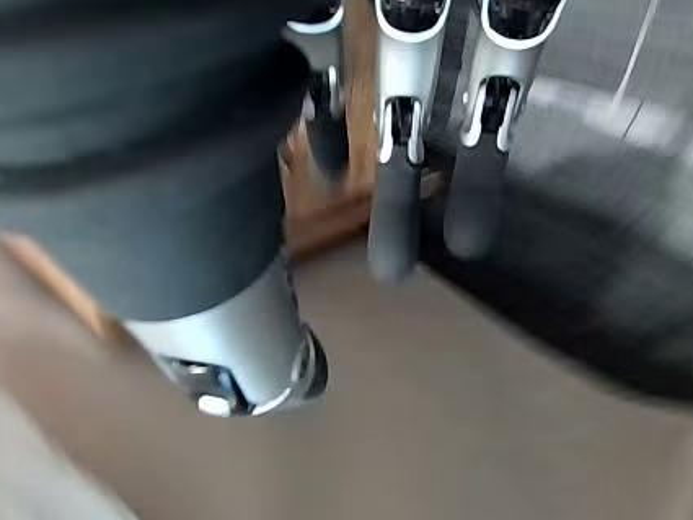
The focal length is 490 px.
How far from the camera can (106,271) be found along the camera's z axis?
8.1 centimetres

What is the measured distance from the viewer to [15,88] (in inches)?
2.01

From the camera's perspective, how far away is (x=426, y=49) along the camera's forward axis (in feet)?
0.422

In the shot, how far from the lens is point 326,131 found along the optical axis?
0.159m

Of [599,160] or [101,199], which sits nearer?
[101,199]

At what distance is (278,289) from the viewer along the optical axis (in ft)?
0.377

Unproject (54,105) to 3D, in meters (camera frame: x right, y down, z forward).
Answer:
(-0.031, -0.017, 0.054)

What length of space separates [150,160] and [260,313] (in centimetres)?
5.7

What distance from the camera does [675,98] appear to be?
531mm

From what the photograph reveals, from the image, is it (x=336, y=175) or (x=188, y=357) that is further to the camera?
(x=336, y=175)

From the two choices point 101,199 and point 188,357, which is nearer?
point 101,199

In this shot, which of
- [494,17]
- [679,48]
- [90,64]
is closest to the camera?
[90,64]

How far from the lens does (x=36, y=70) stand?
0.050 metres

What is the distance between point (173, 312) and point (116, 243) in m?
0.026

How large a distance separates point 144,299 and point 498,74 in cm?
9.6

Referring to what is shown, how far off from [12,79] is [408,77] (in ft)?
0.341

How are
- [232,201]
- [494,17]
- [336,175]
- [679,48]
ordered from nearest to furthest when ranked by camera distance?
[232,201] < [494,17] < [336,175] < [679,48]

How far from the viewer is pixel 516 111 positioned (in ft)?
0.434

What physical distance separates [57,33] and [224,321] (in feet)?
0.232

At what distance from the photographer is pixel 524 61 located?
0.382 ft

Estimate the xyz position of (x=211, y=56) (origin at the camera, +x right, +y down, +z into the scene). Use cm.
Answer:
(-1.5, -2.3, 5.6)

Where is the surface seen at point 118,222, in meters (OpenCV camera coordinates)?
(-0.031, -0.005, 0.069)
